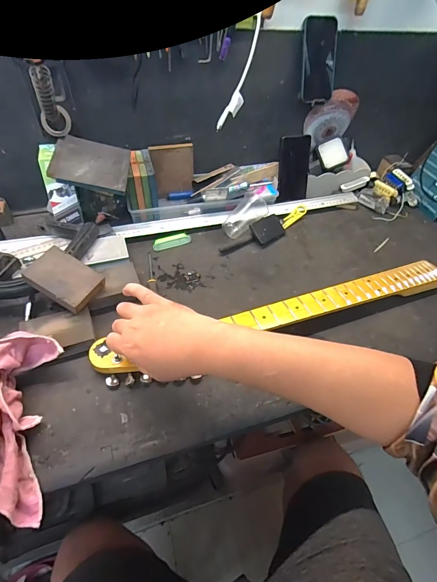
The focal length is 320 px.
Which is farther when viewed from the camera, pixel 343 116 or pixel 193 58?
pixel 343 116

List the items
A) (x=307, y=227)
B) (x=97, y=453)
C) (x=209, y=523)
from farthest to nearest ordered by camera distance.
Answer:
(x=209, y=523), (x=307, y=227), (x=97, y=453)

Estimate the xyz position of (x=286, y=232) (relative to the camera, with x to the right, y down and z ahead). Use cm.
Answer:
(15.4, -13.4, 72.9)

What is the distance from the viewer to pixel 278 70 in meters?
0.68

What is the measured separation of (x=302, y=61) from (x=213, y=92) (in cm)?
19.0

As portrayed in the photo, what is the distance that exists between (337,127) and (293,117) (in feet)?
0.38

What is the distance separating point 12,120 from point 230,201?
0.45 meters

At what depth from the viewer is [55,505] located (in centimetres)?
66.3

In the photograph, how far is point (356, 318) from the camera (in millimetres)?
561

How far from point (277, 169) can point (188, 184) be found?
0.21m

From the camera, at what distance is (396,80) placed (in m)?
0.76

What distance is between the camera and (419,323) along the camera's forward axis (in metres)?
0.57

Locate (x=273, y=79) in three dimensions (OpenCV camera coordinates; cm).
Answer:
(11.7, -45.2, 68.8)

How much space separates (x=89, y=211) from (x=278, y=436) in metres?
0.69

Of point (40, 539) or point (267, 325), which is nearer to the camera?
point (267, 325)

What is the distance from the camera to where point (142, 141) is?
0.69 metres

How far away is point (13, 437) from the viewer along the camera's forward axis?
14.97 inches

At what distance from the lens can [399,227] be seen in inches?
30.16

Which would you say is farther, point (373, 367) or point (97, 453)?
point (97, 453)

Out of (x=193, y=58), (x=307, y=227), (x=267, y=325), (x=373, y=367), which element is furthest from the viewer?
(x=307, y=227)

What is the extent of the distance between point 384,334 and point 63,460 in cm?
51.7

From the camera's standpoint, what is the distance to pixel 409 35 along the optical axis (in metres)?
0.69

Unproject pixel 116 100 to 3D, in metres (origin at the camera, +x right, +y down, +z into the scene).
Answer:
(-0.197, -0.370, 0.624)
